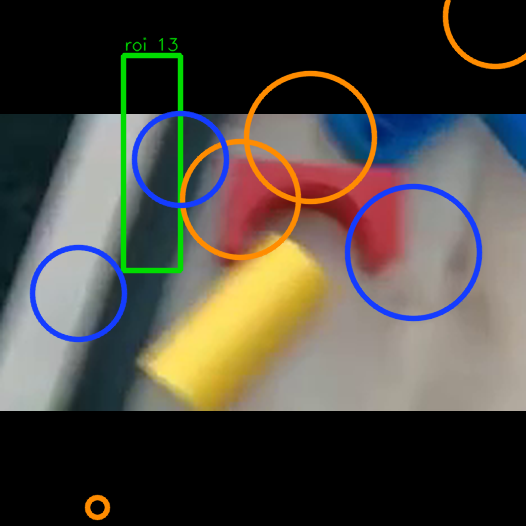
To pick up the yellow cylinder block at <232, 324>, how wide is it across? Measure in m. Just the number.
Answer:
0.030
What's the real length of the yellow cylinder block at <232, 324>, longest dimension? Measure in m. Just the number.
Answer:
0.062
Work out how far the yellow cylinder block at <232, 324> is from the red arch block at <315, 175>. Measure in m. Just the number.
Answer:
0.056
